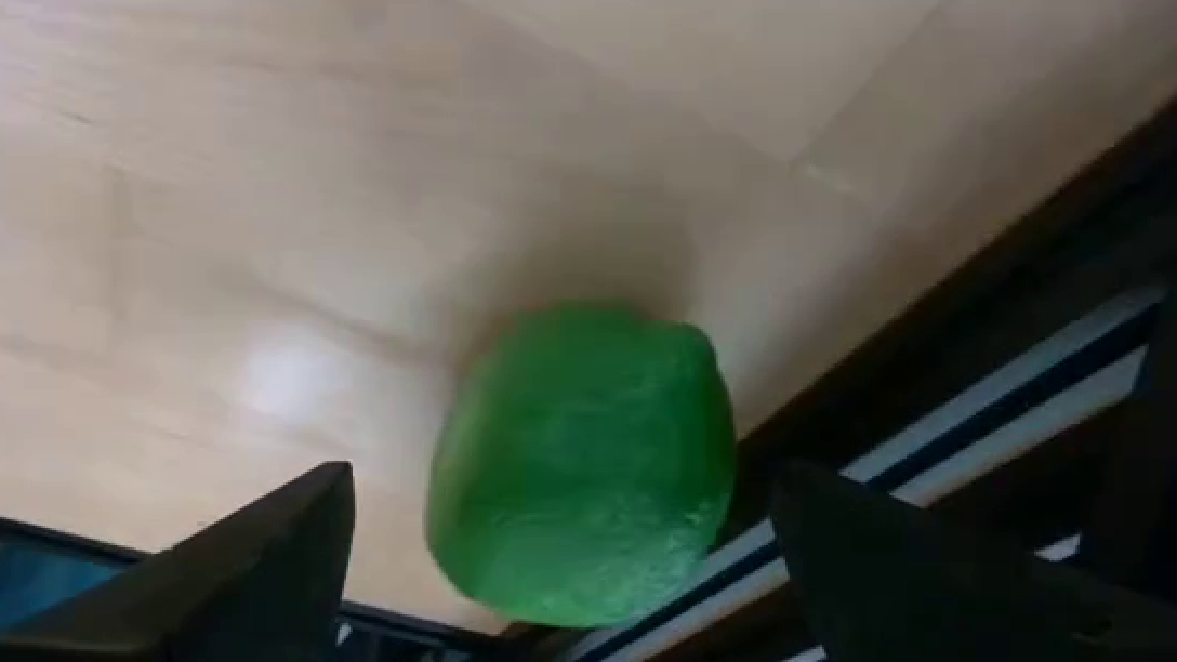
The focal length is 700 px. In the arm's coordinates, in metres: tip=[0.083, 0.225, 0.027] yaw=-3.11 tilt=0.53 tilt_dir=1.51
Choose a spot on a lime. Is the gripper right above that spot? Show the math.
Lime: at (583, 461)
Going straight down, the gripper lands at: (561, 486)
Offset right in the picture ≈ 0.002 m
Offset up in the picture ≈ 0.010 m
Picture right, in the arm's axes = (cos(yaw), sin(yaw)) = (cos(-3.11), sin(-3.11)) = (-1.000, -0.032)
Picture up, in the arm's axes = (-sin(yaw), cos(yaw)) = (0.032, -1.000)
Move = offset right * picture right + offset up * picture up = 0.002 * (-1.000, -0.032) + 0.010 * (0.032, -1.000) = (-0.002, -0.010) m
Goal = tip + move = (0.083, 0.225) + (-0.002, -0.010) = (0.081, 0.215) m
Distance to move = sqrt((-0.002)^2 + (-0.010)^2) = 0.010 m
Lined up (within 0.02 m)? 0.010 < 0.02, so yes
